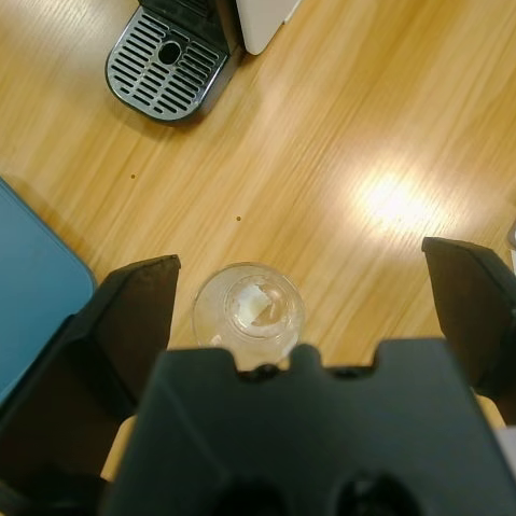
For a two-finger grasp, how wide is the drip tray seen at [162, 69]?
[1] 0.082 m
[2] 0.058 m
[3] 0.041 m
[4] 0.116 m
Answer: 1
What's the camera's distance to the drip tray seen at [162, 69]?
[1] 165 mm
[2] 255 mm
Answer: 2
